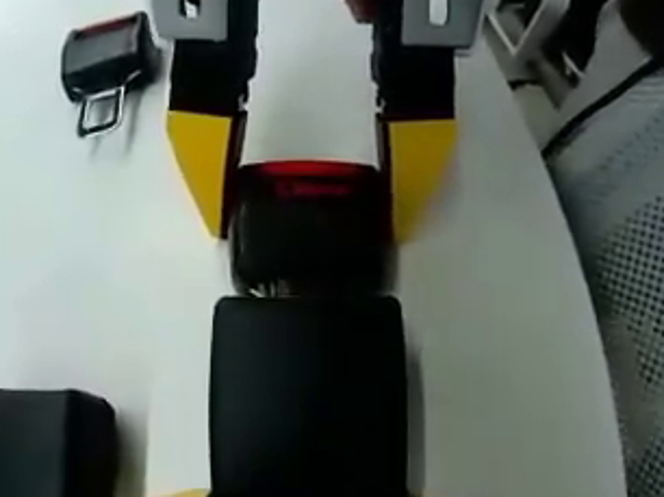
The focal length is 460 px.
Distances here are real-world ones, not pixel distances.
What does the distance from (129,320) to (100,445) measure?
0.05m

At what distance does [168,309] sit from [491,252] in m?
0.12

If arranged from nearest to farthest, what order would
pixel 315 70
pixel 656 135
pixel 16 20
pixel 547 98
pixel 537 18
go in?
1. pixel 656 135
2. pixel 315 70
3. pixel 16 20
4. pixel 537 18
5. pixel 547 98

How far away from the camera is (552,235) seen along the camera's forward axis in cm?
17.8

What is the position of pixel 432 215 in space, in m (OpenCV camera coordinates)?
(0.040, -0.013, 0.177)

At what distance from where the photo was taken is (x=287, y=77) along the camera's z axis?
216mm

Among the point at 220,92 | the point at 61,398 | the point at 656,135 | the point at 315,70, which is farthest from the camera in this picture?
the point at 315,70

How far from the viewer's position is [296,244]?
0.14 meters

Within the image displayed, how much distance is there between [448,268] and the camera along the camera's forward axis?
6.53 inches

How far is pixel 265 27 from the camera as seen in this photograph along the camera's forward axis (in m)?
0.24

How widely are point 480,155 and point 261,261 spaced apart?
11.5 cm

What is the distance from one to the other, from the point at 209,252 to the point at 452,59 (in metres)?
0.11

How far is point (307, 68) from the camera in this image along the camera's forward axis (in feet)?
0.72

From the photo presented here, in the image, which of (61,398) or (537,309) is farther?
(537,309)

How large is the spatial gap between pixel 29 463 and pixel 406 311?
0.13 meters

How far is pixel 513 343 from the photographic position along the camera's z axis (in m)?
0.15

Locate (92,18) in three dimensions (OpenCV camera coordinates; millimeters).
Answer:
(-155, -157, 249)

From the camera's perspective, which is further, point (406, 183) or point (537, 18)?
point (537, 18)

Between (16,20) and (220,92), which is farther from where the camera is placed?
(16,20)

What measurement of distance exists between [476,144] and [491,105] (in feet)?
0.11

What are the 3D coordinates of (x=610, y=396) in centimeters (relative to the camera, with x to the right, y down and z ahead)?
(10.6, 5.3, 14.3)

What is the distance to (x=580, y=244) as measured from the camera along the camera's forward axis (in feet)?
0.63

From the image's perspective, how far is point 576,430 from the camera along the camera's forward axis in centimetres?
13.6
